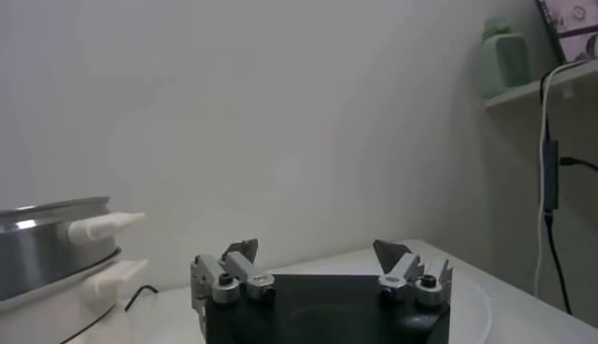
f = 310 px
### At which pixel can you see the shelf, and how far away, in mm?
column 523, row 92, 615 mm

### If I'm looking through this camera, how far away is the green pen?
I don't see the green pen anywhere in the frame.

### Given 2000 mm, is the pale green bottle nearer the camera than that? Write 1 for yes and 0 for no.
1

### Where along the depth axis is the spot at pixel column 512, row 112, counting from the camera?
739 mm

